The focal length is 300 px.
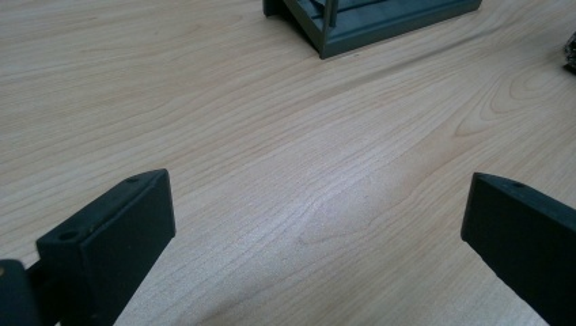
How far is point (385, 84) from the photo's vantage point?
223 millimetres

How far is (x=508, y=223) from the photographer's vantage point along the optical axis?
0.074 m

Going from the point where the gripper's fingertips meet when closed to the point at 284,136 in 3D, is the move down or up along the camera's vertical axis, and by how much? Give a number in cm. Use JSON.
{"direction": "up", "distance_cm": 2.3}

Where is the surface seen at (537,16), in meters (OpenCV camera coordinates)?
(0.283, -0.164, 0.330)

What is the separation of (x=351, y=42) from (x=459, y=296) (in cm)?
20.1

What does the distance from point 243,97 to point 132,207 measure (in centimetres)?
14.6

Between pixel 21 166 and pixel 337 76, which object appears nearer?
pixel 21 166

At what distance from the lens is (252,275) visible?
0.416 feet

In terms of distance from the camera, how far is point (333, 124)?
191mm

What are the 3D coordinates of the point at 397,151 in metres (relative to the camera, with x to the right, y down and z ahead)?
(0.067, -0.007, 0.179)

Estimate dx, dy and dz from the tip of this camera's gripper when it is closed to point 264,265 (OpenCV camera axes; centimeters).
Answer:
(-2.1, 3.9, 1.7)

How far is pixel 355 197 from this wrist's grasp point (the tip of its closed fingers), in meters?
0.052

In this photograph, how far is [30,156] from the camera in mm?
161

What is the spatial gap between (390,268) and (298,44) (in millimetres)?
199

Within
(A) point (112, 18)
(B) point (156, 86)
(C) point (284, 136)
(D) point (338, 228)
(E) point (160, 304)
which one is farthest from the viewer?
(A) point (112, 18)

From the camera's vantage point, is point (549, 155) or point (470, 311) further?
point (549, 155)

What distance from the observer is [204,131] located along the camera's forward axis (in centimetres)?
18.1

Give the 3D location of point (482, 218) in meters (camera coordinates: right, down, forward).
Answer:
(0.056, 0.016, 0.083)

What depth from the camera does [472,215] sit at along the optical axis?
87 mm

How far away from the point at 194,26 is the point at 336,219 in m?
0.222

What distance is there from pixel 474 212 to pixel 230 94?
0.165m

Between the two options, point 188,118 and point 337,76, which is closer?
point 188,118

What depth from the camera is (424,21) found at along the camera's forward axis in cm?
28.7

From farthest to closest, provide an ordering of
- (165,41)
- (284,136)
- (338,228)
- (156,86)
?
(165,41) → (156,86) → (284,136) → (338,228)

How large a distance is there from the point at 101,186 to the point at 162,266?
0.193ft

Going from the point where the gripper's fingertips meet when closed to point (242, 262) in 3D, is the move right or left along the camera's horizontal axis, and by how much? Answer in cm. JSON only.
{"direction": "left", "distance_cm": 3.0}

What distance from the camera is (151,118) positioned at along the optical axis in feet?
0.609
